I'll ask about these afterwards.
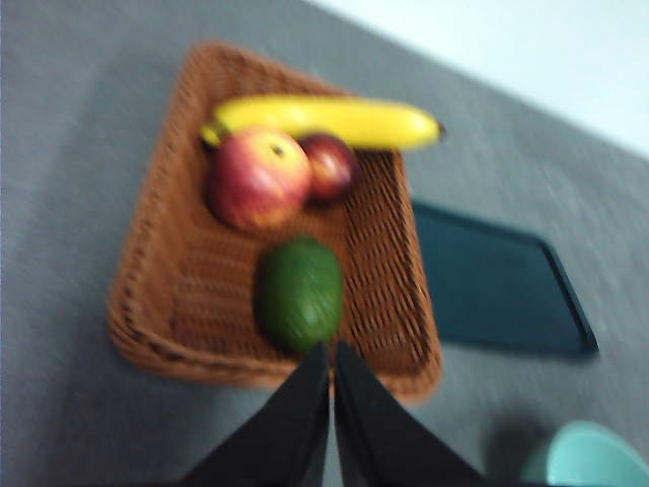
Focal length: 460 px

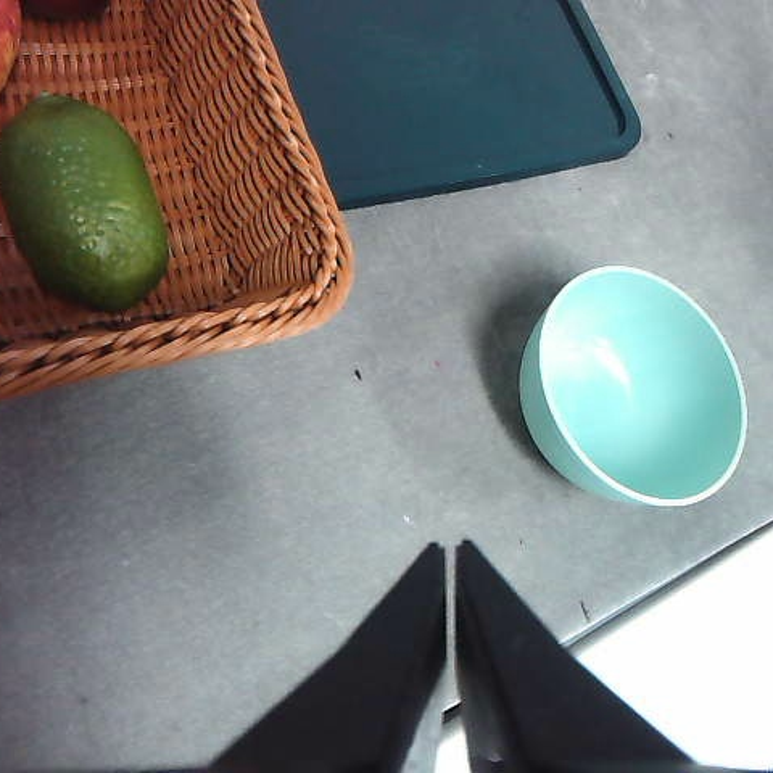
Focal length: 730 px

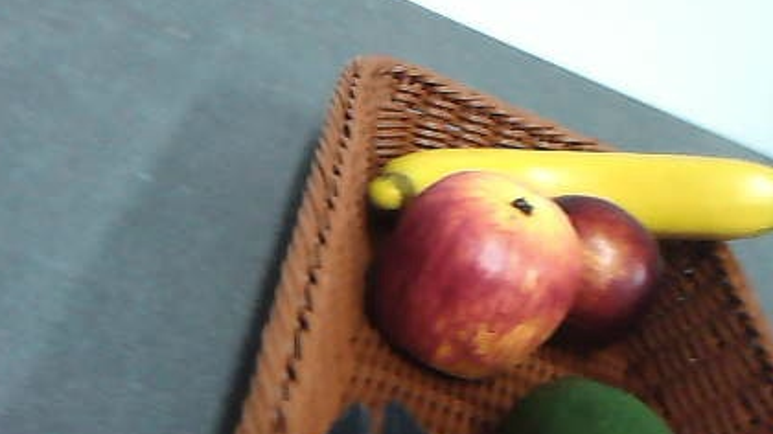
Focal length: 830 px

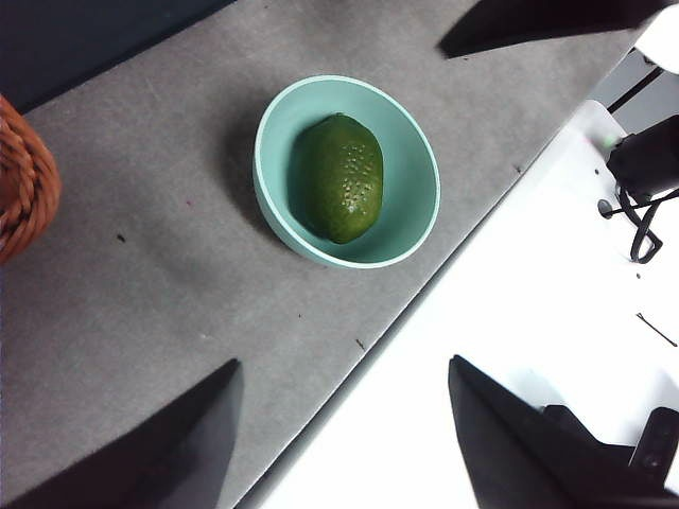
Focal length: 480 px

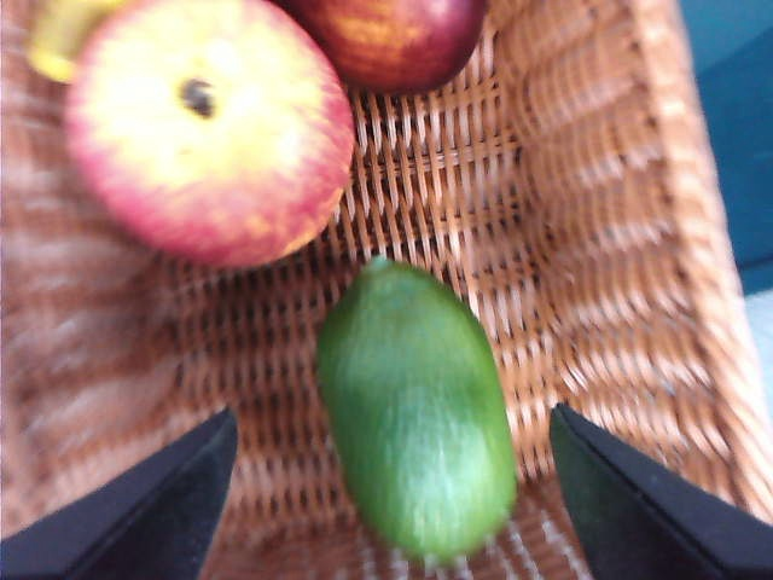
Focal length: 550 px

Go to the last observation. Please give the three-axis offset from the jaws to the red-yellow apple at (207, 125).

Left by 4.3 cm, up by 6.2 cm and forward by 2.4 cm

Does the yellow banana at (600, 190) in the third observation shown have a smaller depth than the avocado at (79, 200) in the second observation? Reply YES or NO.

NO

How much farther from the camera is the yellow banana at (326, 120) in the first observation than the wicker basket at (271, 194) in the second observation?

7.0 cm

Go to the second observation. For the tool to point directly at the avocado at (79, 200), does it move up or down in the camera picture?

Up

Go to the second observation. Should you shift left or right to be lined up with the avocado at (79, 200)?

Left

